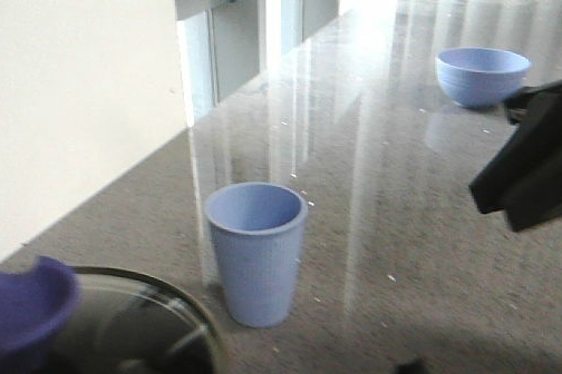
- Find the true width of the pale blue ribbed cup at pixel (255, 217). Tell me briefly.
- Close to 0.071 metres.
- depth of the pale blue ribbed cup at pixel (255, 217)
Answer in a sentence.
- It's 0.492 metres away.
